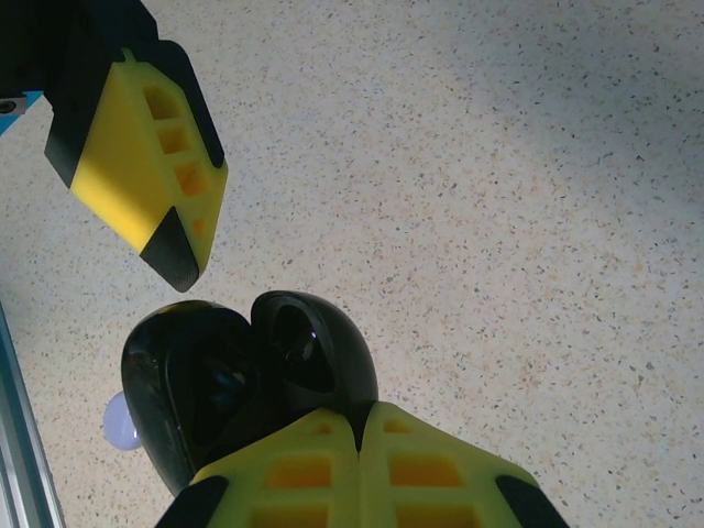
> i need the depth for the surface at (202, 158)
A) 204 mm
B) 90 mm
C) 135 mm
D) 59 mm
C) 135 mm
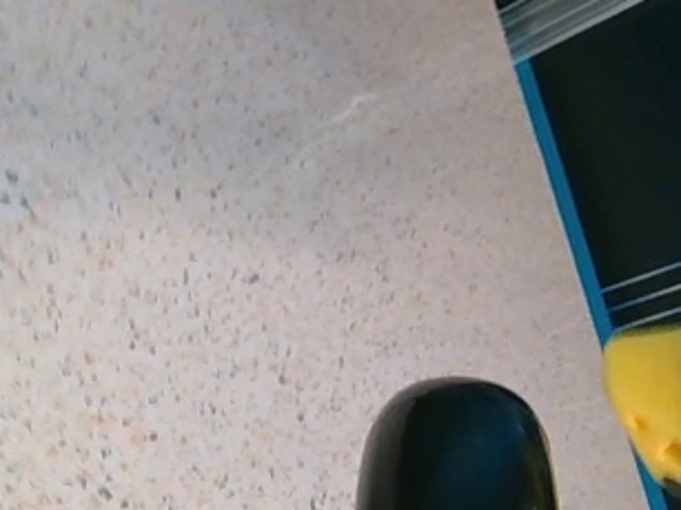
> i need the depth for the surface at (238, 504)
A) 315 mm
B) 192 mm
A) 315 mm
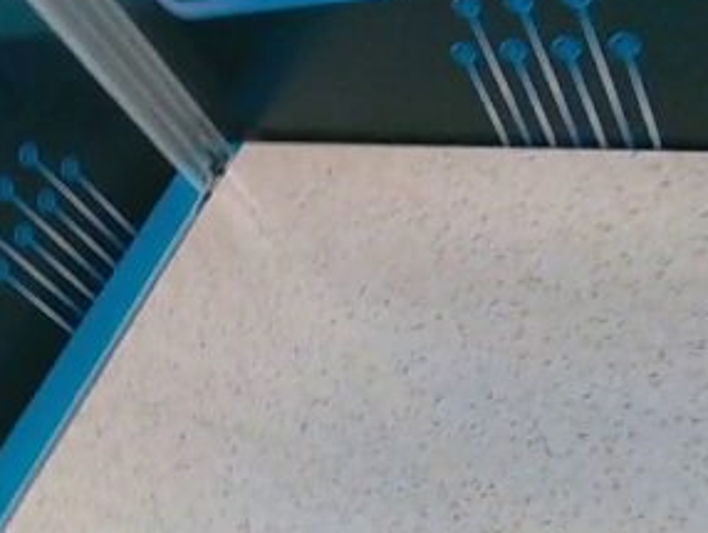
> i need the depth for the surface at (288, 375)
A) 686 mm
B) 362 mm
A) 686 mm
